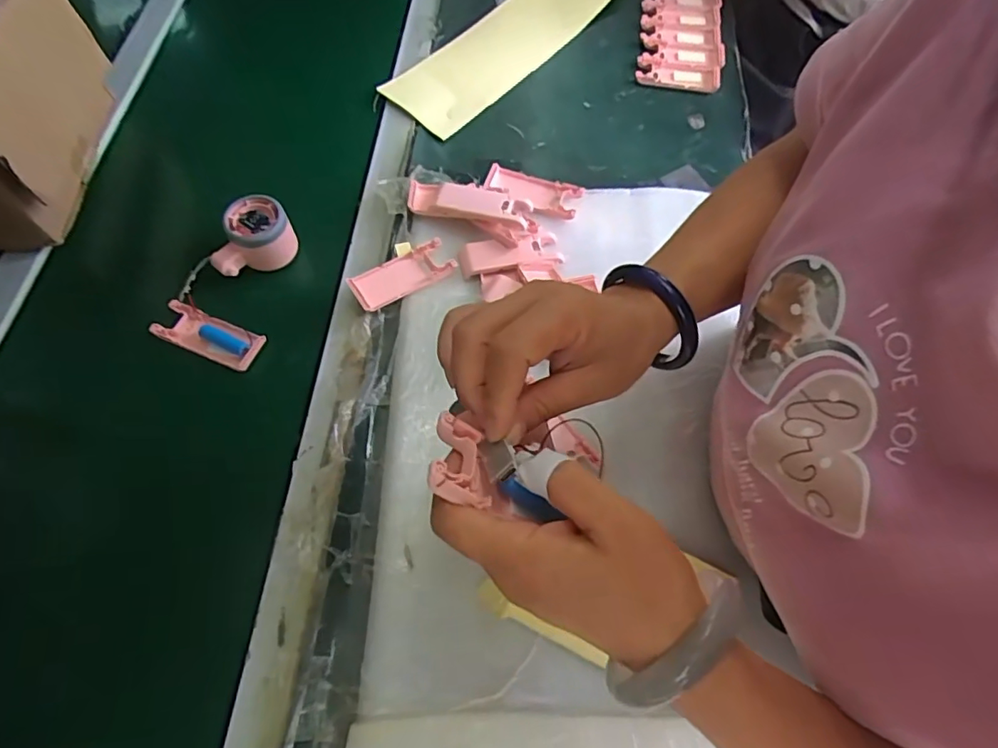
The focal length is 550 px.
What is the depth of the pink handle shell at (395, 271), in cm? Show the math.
Opposite edges: (359, 304), (454, 259)
Real span: about 10.4 cm
Apparent span = sqrt((454 - 359)^2 + (304 - 259)^2) = 105 px
Depth = focal length * real span / apparent span = 550 * 10.4 / 105 = 54.5 cm
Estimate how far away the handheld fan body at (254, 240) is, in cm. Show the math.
Opposite edges: (210, 255), (296, 255)
Real span: about 8.6 cm
Apparent span = 296 - 210 = 86 px
Depth = focal length * real span / apparent span = 550 * 8.6 / 86 = 55.0 cm
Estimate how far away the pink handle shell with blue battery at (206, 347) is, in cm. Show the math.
Opposite edges: (151, 324), (250, 365)
Real span: about 10.3 cm
Apparent span = sqrt((250 - 151)^2 + (365 - 324)^2) = 107 px
Depth = focal length * real span / apparent span = 550 * 10.3 / 107 = 52.9 cm
